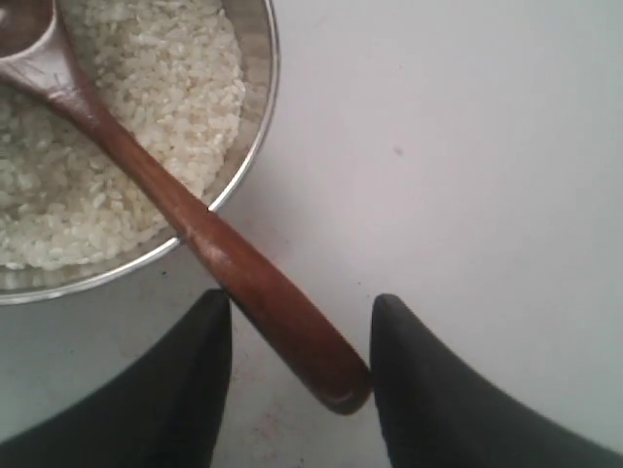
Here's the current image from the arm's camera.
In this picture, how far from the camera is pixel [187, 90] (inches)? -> Approximately 6.1 in.
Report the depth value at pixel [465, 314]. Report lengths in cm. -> Approximately 23.4 cm.
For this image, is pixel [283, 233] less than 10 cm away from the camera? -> No.
